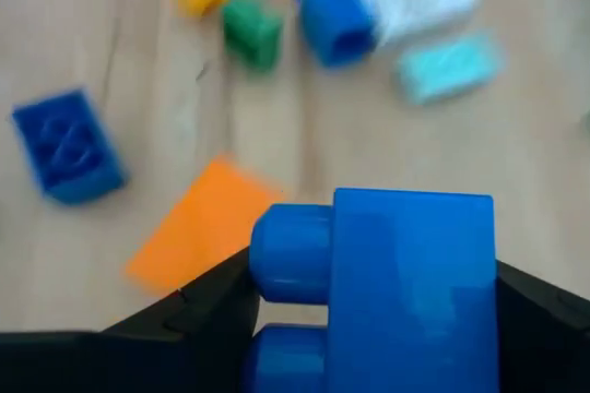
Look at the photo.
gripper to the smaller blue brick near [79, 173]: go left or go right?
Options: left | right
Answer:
left
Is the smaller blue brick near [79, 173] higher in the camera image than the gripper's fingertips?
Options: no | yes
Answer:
yes
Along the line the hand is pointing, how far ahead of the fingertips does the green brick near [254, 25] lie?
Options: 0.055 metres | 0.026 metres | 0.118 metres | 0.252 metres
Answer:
0.118 metres
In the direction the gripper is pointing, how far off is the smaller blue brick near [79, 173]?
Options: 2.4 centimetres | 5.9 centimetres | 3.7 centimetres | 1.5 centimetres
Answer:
5.9 centimetres
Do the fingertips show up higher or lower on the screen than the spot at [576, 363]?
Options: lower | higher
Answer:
higher
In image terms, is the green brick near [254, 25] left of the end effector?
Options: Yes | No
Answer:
Yes
